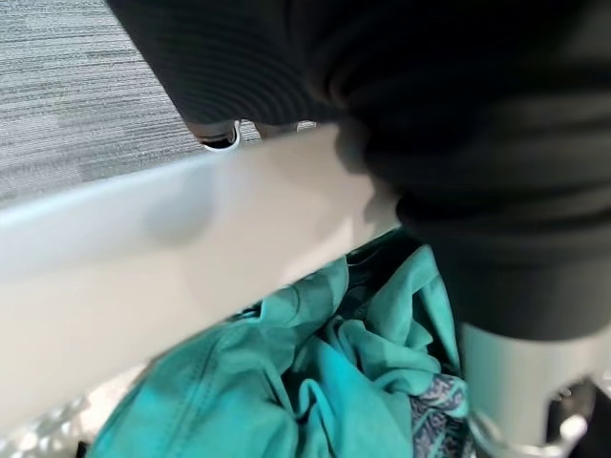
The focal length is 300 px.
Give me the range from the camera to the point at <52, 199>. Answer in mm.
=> Looks like 44mm.
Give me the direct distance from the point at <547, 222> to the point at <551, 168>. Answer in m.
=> Straight line: 0.009m.
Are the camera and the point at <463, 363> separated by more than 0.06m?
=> Yep
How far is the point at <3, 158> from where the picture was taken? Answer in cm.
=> Close to 45.6cm.
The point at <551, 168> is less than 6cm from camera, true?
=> Yep
